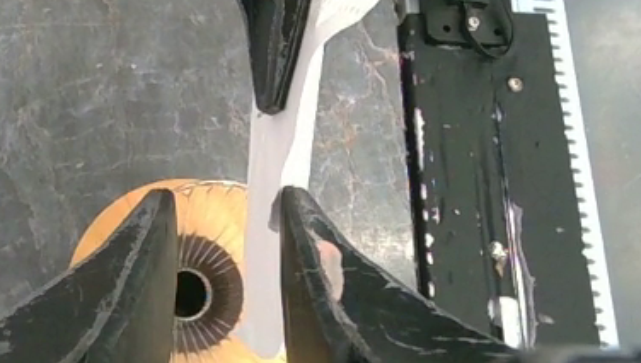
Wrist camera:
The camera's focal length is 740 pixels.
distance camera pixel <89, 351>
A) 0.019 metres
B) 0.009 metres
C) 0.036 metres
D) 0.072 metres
D
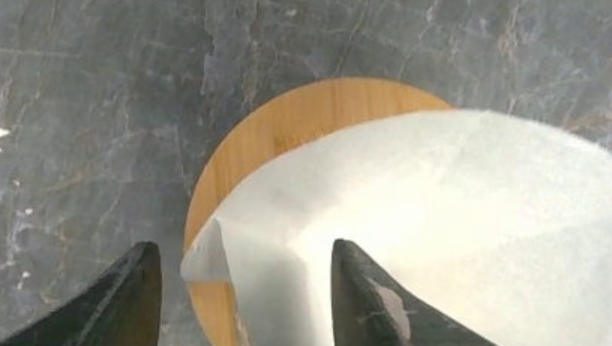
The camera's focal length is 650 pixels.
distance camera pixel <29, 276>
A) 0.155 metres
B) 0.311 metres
B
